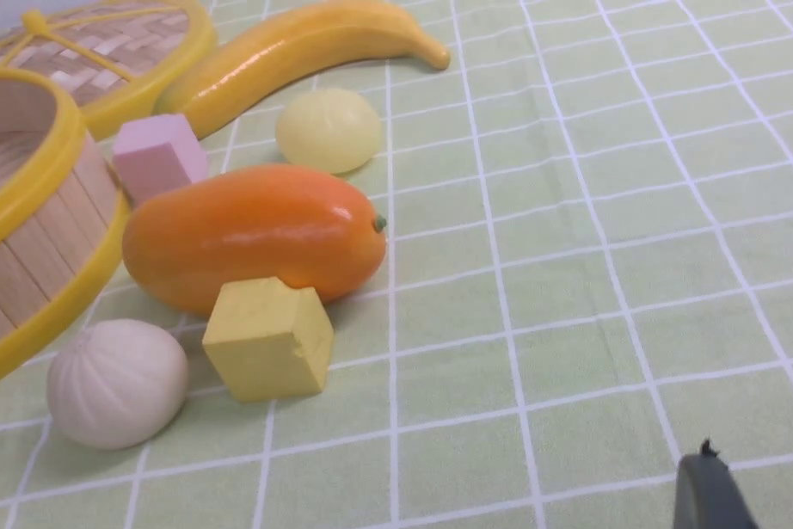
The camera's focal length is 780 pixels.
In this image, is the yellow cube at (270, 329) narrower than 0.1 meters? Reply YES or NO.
YES

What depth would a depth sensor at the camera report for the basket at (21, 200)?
0.347 meters

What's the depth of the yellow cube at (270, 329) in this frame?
0.300 meters

